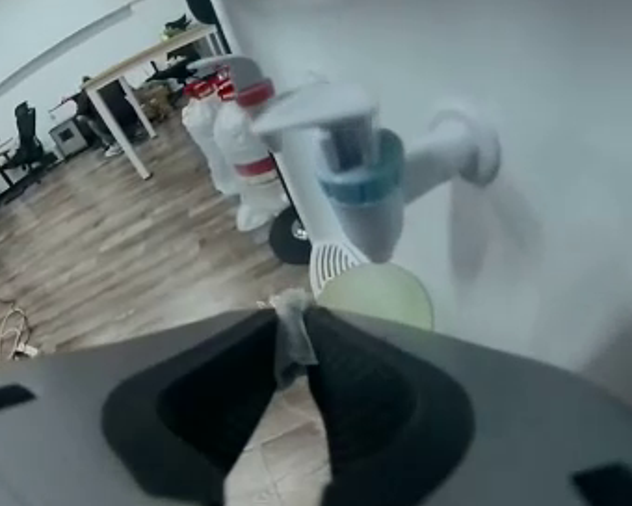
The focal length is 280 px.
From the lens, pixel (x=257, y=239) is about 116.4 cm away.
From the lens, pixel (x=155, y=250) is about 126.5 cm away.
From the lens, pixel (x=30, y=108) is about 227.0 cm away.
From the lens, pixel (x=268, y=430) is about 73.8 cm away.
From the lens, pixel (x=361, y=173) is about 7.4 cm away.
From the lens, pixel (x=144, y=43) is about 281.3 cm away.
